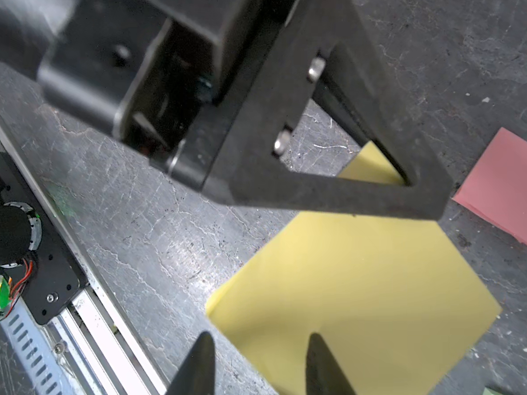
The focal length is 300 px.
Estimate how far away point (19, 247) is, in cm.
32.2
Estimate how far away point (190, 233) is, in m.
0.322
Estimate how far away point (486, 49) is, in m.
0.287
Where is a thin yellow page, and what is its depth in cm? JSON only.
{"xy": [372, 281], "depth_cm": 10.4}
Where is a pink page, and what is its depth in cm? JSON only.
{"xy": [520, 187], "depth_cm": 26.8}
